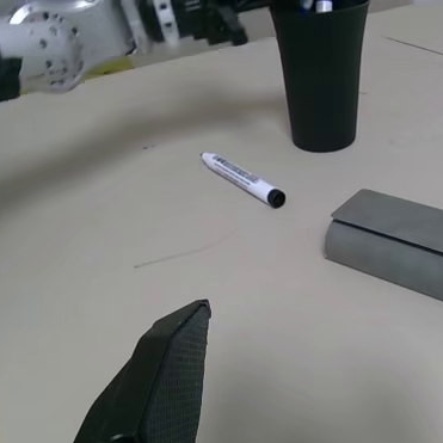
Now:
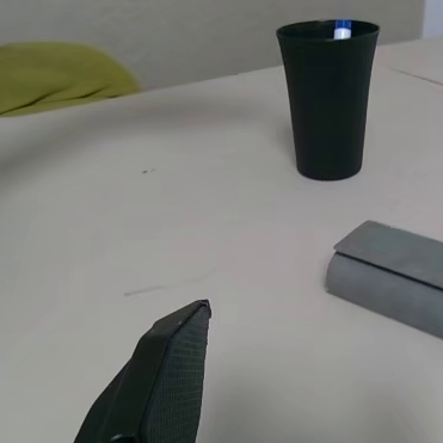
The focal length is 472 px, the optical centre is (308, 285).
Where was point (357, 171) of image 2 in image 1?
[352, 141]
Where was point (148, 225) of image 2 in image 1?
[153, 201]
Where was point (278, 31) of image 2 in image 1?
[270, 7]
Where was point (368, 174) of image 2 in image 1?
[363, 143]
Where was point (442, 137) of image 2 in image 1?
[434, 107]
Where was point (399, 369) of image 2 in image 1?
[394, 326]
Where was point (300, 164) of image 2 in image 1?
[296, 138]
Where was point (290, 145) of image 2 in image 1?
[286, 118]
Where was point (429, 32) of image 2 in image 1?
out of view
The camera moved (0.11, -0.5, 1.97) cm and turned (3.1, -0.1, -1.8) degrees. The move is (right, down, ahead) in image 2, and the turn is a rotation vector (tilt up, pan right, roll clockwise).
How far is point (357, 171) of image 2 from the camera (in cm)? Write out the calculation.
In image 1: (352, 141)
Lens distortion: small
Without the rotation = (352, 141) rotated by (-3.1, 0.1, 1.8) degrees = (356, 170)
Disparity in x = 356 - 357 = -1 px, too small to triangulate
Depth: about 43.7 cm
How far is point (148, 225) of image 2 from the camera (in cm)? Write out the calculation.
In image 1: (153, 201)
Lens distortion: small
Without the rotation = (153, 201) rotated by (-3.1, 0.1, 1.8) degrees = (157, 222)
Disparity in x = 157 - 148 = 9 px, too small to triangulate
Depth: about 38.0 cm
